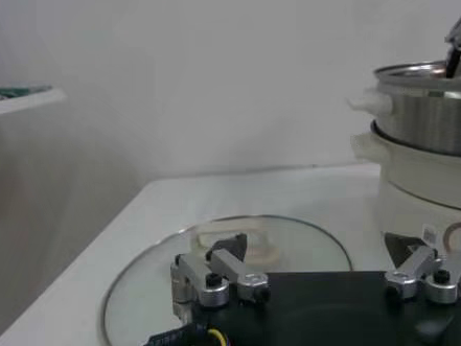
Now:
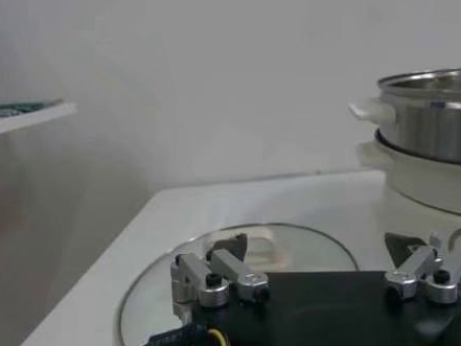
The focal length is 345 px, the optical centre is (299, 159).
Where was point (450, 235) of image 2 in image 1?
[445, 229]
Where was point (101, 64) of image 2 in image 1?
[92, 51]
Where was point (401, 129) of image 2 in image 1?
[398, 119]
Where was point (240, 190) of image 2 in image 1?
[234, 182]
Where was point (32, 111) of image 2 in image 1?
[18, 96]
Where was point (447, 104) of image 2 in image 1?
[446, 93]
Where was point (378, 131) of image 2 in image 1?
[374, 122]
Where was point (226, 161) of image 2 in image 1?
[220, 152]
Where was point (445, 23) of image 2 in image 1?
[445, 14]
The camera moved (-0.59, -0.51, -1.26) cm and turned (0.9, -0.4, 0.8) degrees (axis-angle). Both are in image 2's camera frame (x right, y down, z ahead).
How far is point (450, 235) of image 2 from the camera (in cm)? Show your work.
In image 1: (445, 229)
Lens distortion: small
With the camera's turn undone = (445, 229) rotated by (-0.9, 0.4, -0.8) degrees = (449, 233)
Parallax in y = 233 − 235 = -2 px, too small to triangulate
Depth ≈ 36.7 cm
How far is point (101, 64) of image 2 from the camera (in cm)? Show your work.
In image 1: (92, 51)
Lens distortion: small
With the camera's turn undone = (92, 51) rotated by (-0.9, 0.4, -0.8) degrees = (95, 60)
Parallax in x = 95 − 101 = -6 px, too small to triangulate
Depth ≈ 68.7 cm
